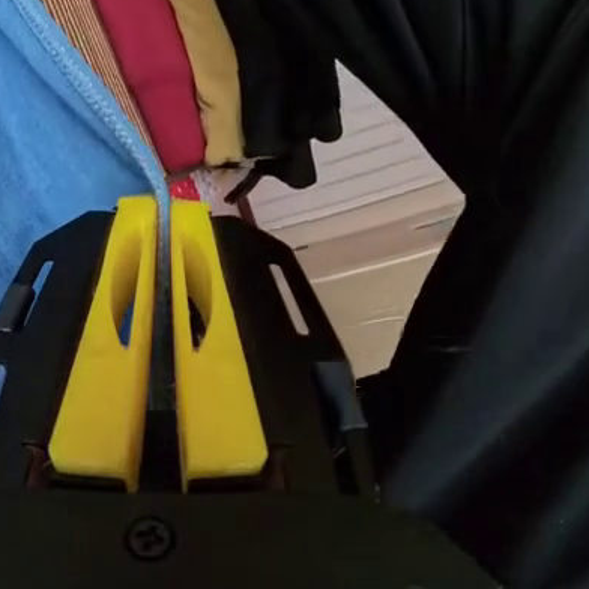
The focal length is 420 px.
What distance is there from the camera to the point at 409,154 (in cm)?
256.2

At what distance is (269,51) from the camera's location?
44.2 cm

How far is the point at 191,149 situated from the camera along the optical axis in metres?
0.44

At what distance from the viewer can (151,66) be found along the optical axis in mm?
385

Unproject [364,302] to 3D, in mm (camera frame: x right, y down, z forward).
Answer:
(312, 42, 1930)

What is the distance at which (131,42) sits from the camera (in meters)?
0.37

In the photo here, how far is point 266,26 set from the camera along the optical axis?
0.43 meters

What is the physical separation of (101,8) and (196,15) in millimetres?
108

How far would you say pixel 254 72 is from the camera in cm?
44.4

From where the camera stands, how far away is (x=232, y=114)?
45.3cm

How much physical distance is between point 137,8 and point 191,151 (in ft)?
0.56

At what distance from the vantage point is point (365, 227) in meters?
2.82

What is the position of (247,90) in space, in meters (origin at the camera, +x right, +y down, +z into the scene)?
(-0.047, -0.232, 0.452)

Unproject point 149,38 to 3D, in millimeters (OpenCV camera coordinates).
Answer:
(-143, -269, 374)
